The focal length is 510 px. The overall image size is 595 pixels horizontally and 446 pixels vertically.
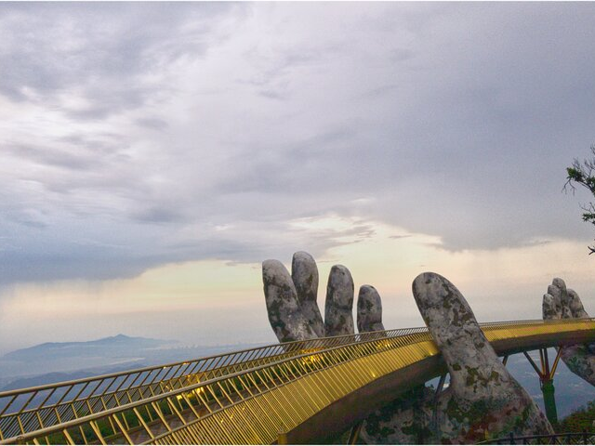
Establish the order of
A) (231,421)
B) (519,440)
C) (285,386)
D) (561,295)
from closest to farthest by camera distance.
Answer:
(231,421) < (285,386) < (519,440) < (561,295)

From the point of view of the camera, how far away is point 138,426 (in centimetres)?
1444

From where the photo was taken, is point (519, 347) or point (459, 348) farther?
point (519, 347)

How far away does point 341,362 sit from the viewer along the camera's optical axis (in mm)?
19140

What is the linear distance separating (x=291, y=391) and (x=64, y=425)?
28.6 ft

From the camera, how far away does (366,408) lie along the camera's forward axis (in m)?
19.6

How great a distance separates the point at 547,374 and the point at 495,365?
62.9 ft

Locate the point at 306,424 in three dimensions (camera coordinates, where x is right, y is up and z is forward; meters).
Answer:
(0.25, -5.62, 14.31)

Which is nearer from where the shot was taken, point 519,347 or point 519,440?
point 519,440

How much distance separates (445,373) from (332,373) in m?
12.4

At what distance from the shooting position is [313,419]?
14.9 metres

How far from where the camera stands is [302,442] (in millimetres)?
14161

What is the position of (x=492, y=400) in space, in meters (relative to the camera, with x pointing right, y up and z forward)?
(9.01, -8.20, 23.67)

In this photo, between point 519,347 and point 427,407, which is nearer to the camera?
point 427,407

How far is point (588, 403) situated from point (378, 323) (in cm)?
2035

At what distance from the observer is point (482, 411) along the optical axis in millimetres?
23607

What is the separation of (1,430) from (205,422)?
4.44 metres

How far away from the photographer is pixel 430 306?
26827 millimetres

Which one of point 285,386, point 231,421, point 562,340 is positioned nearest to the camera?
point 231,421

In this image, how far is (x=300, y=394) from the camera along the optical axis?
15.4 m

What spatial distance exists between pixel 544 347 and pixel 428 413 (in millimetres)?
18290

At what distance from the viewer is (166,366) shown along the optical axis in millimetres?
15284

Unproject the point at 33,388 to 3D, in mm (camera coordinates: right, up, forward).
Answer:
(-5603, -3532, 10964)
